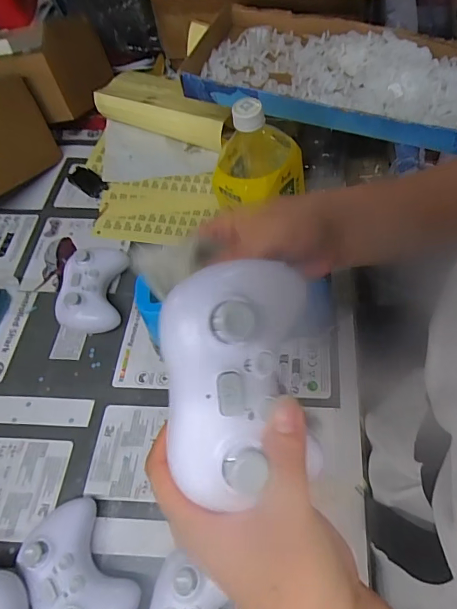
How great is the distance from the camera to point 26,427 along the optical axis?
48.5 cm

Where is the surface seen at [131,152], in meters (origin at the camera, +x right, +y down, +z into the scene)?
(-0.148, -0.245, 0.656)

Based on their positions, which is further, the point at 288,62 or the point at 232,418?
the point at 288,62

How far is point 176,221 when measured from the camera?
1.938ft

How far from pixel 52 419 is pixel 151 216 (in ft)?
0.941

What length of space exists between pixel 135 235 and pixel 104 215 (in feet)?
0.201

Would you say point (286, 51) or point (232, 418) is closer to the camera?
point (232, 418)

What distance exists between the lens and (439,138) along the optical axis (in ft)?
1.424

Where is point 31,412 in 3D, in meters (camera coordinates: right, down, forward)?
(-0.210, 0.114, 0.491)

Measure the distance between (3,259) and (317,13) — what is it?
570mm

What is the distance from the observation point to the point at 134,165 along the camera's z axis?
0.653 m

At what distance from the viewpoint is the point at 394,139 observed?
45.9cm

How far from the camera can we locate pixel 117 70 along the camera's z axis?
755 millimetres

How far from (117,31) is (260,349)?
791mm

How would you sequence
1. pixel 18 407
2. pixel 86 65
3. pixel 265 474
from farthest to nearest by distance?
1. pixel 86 65
2. pixel 18 407
3. pixel 265 474

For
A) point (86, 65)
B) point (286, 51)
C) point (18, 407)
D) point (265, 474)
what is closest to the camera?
point (265, 474)

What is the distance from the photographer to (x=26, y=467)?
1.524 ft

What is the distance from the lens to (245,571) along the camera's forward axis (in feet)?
0.575

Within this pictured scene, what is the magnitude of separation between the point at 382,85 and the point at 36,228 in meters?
0.516

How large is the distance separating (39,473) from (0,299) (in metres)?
0.232

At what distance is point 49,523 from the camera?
40.2 centimetres

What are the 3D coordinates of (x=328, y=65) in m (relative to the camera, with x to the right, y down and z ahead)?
(0.140, -0.332, 0.529)
